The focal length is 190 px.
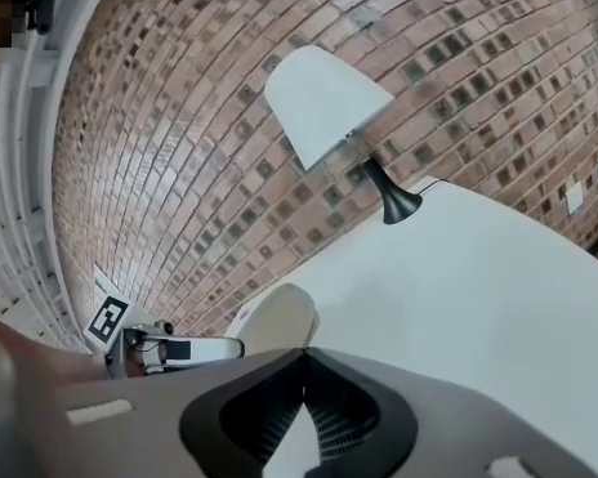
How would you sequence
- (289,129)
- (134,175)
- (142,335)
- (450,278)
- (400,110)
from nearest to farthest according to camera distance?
(142,335) < (450,278) < (289,129) < (400,110) < (134,175)

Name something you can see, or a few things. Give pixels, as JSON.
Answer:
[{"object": "case", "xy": [279, 318]}]

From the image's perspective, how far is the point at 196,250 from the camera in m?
0.714

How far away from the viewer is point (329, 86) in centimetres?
25.9

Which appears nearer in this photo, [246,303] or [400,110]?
[400,110]

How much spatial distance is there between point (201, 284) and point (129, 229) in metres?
0.461

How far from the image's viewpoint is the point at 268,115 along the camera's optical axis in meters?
0.467

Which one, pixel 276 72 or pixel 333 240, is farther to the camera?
pixel 333 240

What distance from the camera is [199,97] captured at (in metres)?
0.477

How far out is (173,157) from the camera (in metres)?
0.574

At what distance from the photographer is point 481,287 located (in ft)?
0.482

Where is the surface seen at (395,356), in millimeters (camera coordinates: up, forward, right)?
(-123, 172, 101)

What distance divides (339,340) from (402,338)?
9.7 cm

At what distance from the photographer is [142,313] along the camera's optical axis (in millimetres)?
187

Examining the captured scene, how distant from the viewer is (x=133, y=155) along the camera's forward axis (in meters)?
0.604

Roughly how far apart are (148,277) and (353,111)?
1.152 meters

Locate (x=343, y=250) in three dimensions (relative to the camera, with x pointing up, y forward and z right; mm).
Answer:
(-29, 481, 112)

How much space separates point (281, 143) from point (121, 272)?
4.033 feet
